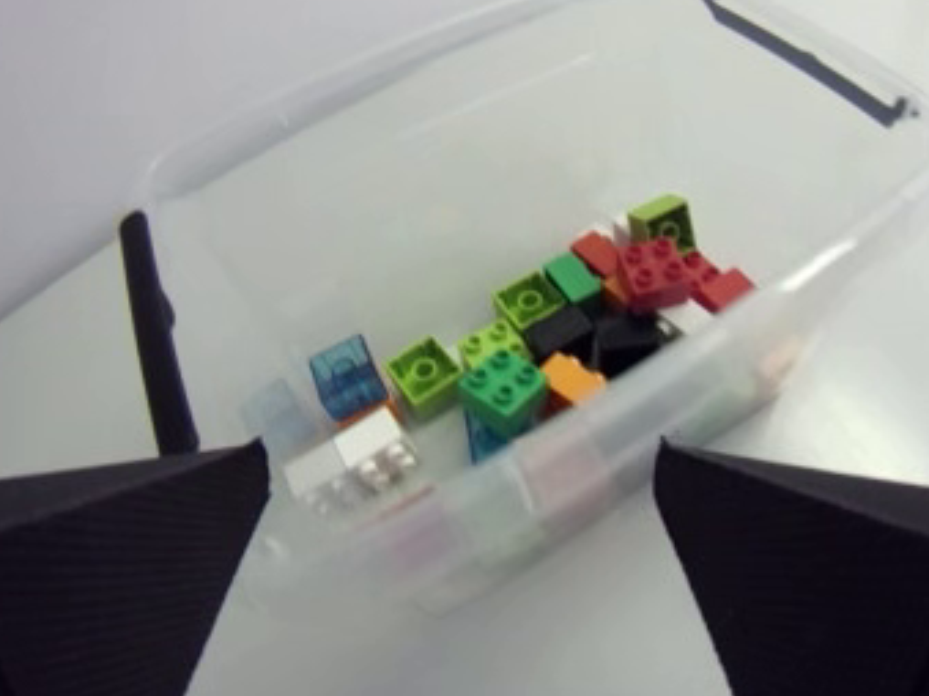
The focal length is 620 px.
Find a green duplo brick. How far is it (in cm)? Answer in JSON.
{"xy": [420, 371], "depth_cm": 33.0}
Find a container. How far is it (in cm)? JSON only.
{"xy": [354, 209], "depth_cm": 27.9}
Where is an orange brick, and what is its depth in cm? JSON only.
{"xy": [560, 371], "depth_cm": 30.2}
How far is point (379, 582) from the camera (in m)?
0.122
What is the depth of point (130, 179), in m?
0.472
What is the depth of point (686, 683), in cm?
22.7
